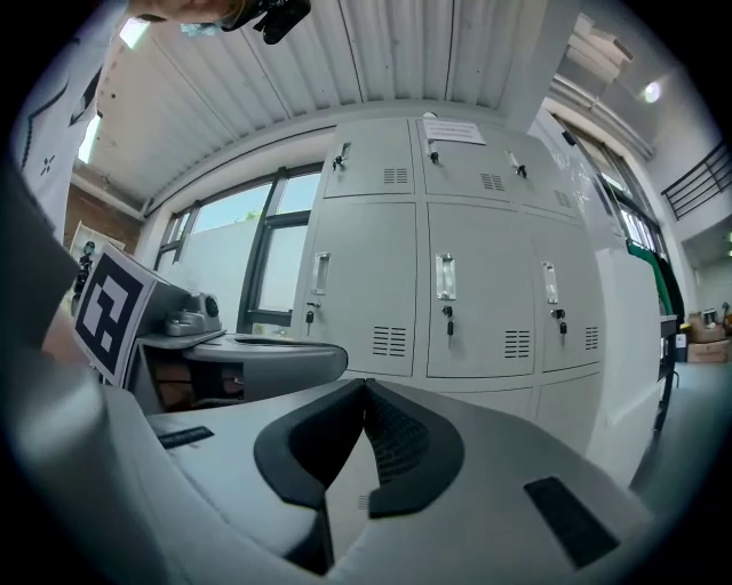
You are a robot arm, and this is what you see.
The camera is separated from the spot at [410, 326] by 13.8 inches.
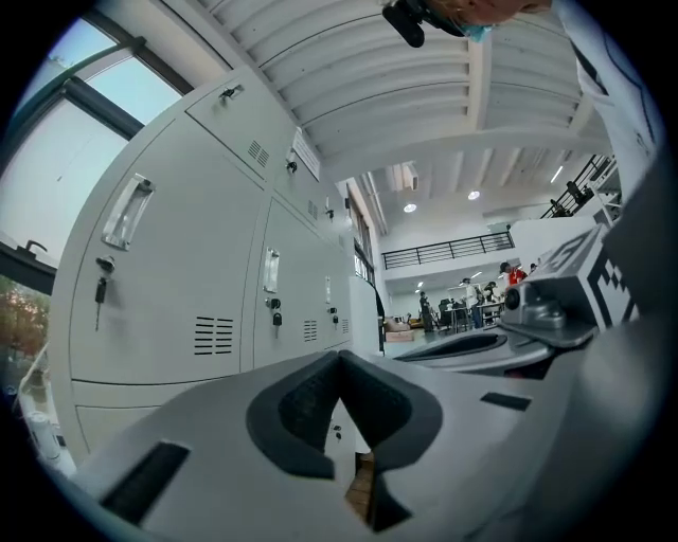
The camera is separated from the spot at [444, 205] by 223.6 inches.
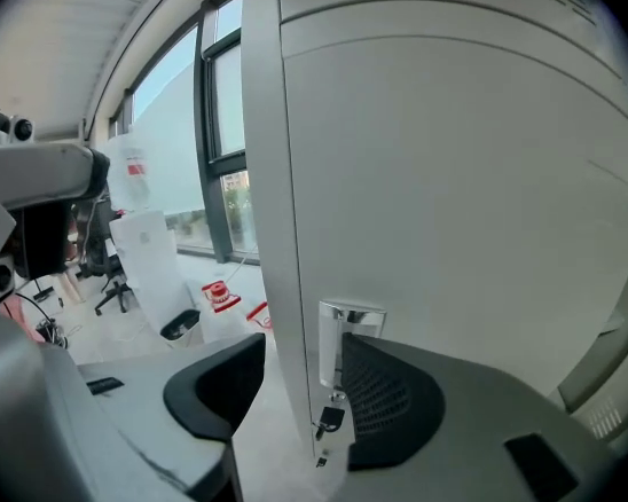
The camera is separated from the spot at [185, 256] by 51.1 inches.
